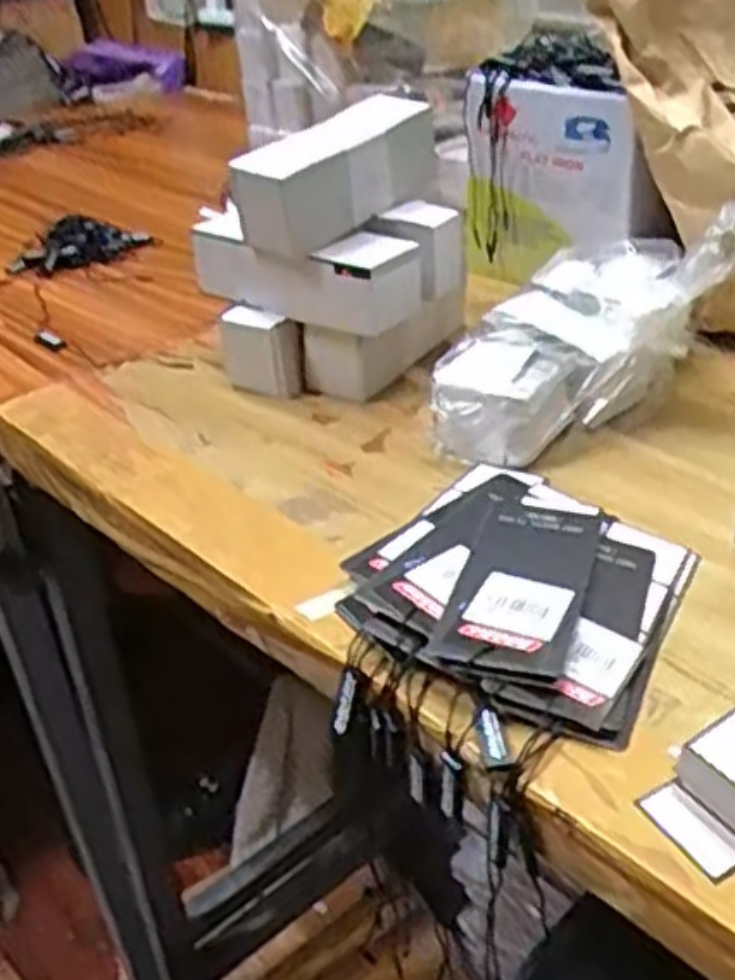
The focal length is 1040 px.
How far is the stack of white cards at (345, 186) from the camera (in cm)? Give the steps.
Edge pixels: (241, 220), (433, 133)
Physical span: about 11.4 cm
Apparent span = sqrt((433 - 241)^2 + (220 - 133)^2) = 211 px
Distance from the camera = focal length * physical span / apparent span = 1040 * 11.4 / 211 = 56.2 cm
